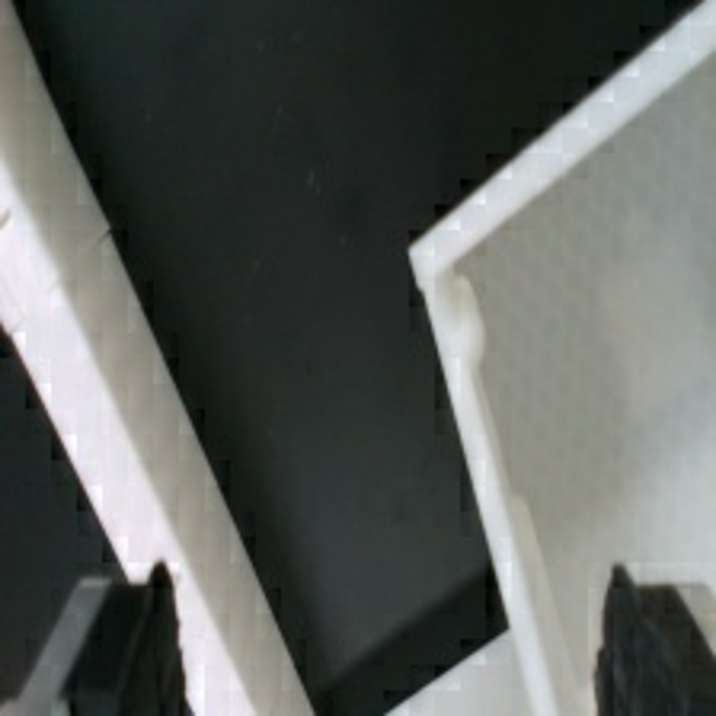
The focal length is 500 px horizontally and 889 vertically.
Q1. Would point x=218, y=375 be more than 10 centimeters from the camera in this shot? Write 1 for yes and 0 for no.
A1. 1

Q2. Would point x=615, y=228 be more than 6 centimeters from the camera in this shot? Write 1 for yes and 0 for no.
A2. 1

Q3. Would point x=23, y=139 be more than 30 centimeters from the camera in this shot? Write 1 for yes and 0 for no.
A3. 0

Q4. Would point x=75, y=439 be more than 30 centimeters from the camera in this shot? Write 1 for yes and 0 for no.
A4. 0

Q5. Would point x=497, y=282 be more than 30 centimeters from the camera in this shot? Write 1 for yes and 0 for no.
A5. 0

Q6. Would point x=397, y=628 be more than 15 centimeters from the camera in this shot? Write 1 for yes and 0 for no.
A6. 1

